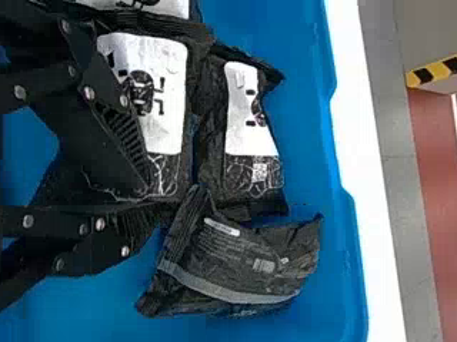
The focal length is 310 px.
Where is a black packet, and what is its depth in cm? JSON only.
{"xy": [239, 163], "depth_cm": 23.8}
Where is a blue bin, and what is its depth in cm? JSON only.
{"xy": [287, 29], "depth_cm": 25.7}
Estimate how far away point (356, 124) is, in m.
0.392
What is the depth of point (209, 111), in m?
0.233
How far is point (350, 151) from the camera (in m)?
0.378
